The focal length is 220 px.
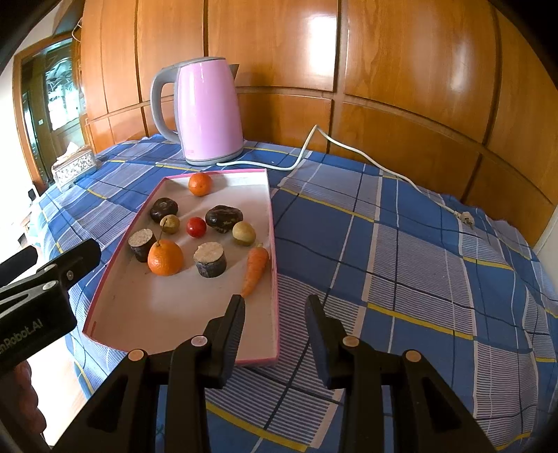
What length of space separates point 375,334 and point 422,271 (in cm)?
12.9

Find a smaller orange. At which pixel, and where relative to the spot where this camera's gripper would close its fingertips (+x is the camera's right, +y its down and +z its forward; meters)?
(200, 184), offset (-0.117, -0.129, 0.188)

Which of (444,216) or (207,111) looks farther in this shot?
(207,111)

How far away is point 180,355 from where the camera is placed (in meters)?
0.066

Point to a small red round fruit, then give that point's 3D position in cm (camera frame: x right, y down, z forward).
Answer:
(195,227), at (-9.6, -2.0, 25.2)

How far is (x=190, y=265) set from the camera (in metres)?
0.232

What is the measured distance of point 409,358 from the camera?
6.1 cm

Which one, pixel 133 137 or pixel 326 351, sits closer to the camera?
pixel 326 351

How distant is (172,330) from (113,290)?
0.312 ft

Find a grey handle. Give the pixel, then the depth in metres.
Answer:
[157,104], 0.335 metres

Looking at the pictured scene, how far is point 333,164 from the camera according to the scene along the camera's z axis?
444 mm

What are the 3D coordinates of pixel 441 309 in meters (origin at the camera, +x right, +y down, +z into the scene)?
(0.207, 0.082, 0.197)

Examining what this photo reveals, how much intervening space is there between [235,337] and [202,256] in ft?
0.449

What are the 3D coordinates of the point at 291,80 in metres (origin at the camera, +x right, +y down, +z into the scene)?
(0.041, -0.396, 0.411)

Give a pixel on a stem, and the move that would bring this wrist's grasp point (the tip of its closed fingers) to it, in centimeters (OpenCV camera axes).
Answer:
(160, 233), offset (-15.6, -5.0, 13.5)

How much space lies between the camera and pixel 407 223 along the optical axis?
0.311m

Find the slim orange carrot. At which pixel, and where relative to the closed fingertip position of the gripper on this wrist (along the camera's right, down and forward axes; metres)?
(255, 270), offset (-0.020, -0.010, 0.083)

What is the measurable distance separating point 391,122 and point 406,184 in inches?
6.08

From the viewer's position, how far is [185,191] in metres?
0.350

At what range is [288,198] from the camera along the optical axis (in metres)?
0.338

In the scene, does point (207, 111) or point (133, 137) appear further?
point (133, 137)

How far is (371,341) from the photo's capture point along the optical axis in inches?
6.91
